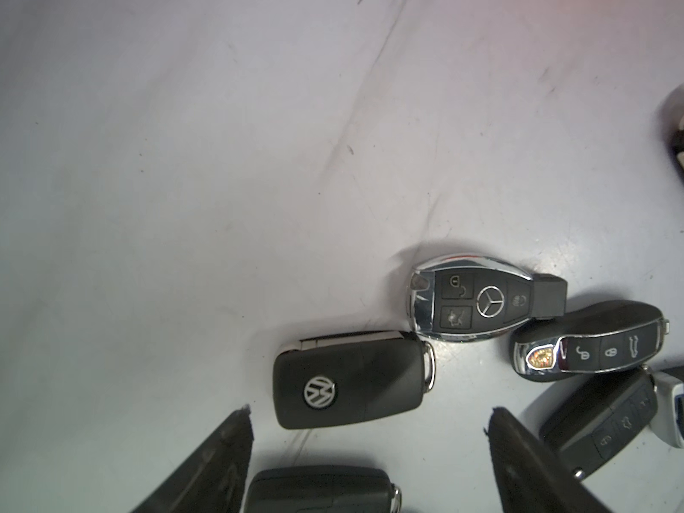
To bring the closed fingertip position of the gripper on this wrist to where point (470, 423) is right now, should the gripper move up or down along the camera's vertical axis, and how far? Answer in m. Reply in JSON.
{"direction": "down", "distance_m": 0.030}

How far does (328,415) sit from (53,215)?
123mm

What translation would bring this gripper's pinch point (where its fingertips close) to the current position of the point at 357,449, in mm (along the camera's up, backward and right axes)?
(-37, -45, 0)

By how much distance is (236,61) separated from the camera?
10.9 centimetres

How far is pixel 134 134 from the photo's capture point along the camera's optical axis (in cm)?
10.9

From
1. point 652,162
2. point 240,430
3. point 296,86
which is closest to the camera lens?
point 240,430

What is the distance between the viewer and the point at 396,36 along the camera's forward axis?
0.113m

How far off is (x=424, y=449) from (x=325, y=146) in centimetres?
14.4

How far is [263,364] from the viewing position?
0.128 meters

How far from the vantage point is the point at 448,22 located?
0.114 m

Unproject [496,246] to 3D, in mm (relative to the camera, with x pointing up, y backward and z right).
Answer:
(4, -131, 74)

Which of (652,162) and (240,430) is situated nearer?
(240,430)

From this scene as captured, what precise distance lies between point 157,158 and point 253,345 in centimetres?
7.7

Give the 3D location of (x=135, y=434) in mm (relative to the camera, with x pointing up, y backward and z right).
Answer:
(-69, -125, -85)

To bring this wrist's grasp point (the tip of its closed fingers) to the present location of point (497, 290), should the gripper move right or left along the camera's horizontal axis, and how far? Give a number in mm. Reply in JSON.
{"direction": "right", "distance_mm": 60}

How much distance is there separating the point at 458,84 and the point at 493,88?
1.6 cm

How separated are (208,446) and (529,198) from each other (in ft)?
0.498

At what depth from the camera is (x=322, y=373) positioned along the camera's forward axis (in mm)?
115

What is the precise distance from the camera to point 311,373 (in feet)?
0.375

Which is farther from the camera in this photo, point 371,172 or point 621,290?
point 621,290

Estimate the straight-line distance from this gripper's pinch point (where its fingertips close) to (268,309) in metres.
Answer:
0.056

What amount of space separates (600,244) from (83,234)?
0.745ft

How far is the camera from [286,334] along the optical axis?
12.7 cm

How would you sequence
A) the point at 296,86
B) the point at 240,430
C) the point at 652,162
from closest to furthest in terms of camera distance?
the point at 240,430 → the point at 296,86 → the point at 652,162

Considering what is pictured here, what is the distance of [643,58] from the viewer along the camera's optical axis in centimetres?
12.5

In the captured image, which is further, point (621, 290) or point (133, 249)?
point (621, 290)

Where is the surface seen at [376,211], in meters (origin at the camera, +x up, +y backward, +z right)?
(0.018, -0.123, 0.016)
